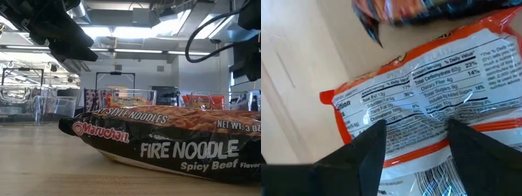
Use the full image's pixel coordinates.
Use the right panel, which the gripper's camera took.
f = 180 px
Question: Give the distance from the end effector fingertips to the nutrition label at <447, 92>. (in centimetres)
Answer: 3 cm.

